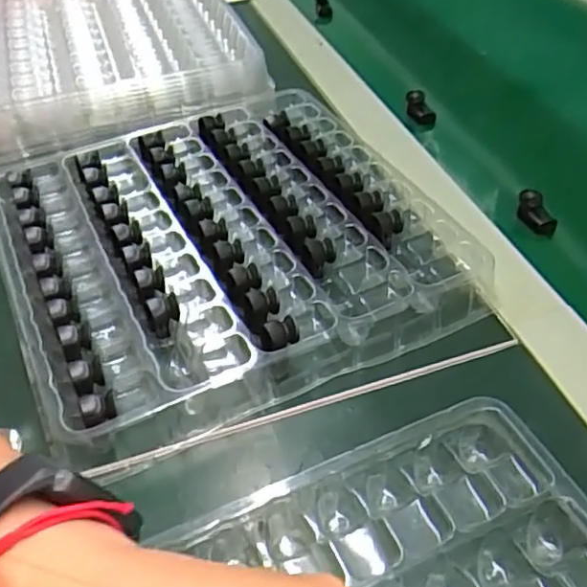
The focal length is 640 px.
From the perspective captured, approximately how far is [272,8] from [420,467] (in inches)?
23.38

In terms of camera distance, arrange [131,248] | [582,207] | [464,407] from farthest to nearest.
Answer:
1. [582,207]
2. [131,248]
3. [464,407]

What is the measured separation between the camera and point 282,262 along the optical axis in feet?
1.258

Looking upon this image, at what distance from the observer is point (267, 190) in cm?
41.3

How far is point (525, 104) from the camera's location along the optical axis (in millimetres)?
1773

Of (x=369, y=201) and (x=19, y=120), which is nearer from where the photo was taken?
(x=369, y=201)

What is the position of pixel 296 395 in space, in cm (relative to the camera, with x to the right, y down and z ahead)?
(0.1, 5.4, 33.3)

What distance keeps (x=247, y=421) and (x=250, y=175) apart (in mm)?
181

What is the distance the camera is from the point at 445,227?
1.264ft

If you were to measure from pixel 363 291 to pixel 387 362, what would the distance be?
0.044 metres

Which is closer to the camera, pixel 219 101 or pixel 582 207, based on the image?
pixel 219 101

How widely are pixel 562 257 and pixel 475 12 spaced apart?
3.378 ft

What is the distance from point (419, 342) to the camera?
1.179ft

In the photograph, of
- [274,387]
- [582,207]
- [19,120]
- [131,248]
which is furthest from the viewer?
[582,207]

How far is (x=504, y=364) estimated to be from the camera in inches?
13.65

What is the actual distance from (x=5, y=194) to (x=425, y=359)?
30.4 cm

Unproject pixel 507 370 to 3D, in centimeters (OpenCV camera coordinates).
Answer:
(11.6, 4.2, 34.5)

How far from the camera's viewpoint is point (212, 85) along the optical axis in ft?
1.680

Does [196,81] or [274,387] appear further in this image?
[196,81]

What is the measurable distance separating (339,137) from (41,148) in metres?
0.228

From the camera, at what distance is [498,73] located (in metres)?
1.693

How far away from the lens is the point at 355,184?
419 mm

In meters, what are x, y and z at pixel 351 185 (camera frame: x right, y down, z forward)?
(0.038, -0.071, 0.417)
